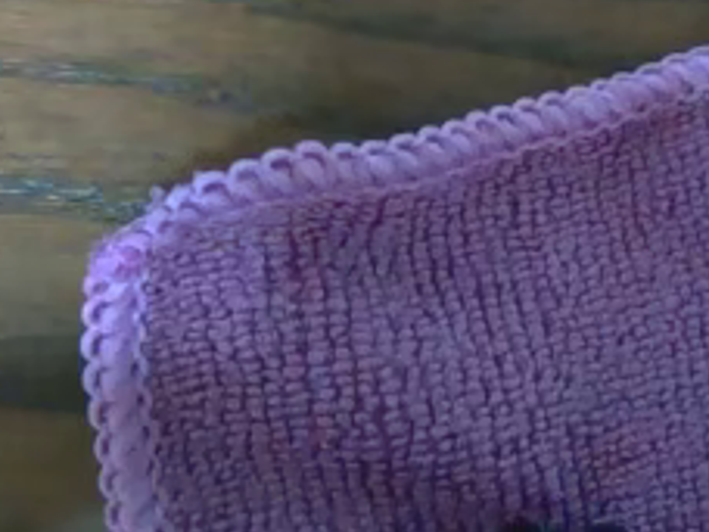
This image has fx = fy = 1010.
what is distance of the surface at (611, 287) to the camera
1: 45 mm
2: 96 mm
3: 21 mm
2
How far off is the surface at (701, 334) from whoever took this picture?
1: 95 mm
2: 368 mm
3: 724 mm
4: 187 mm
1
what depth is the surface at (583, 231) at
1: 149 mm
2: 96 mm
3: 231 mm
2
At what distance from the camera does the surface at (119, 449) appear?
1: 61 mm
2: 151 mm
3: 96 mm
3
Say whether the surface at (88, 241) is located less than 53 mm from the camera that shot this.
1: No
2: Yes
1
How far is the surface at (695, 458) from where the picture was taken?
1: 45 mm
2: 95 mm
2
